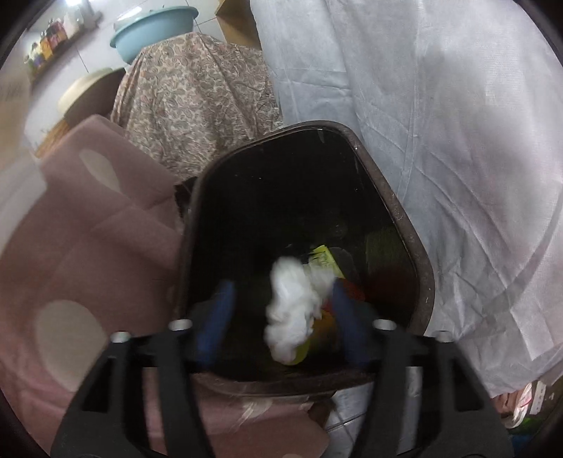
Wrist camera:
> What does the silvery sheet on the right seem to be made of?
Thin plastic or fabric
> Of the spot at pixel x=183, y=59 and the dark trash bin at pixel x=411, y=246, which sits deeper in the scene?
The spot at pixel x=183, y=59 is the farther one.
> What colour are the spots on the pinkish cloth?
Pale beige
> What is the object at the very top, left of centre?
It is a light blue basin or bowl.
> The spot at pixel x=217, y=272 is how far from the camera?
The camera is 24.7 centimetres from the spot at pixel x=217, y=272.
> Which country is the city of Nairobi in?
Nairobi is in Kenya.
> How much distance separates the camera from the spot at pixel x=364, y=152?
It's about 20.3 centimetres away.
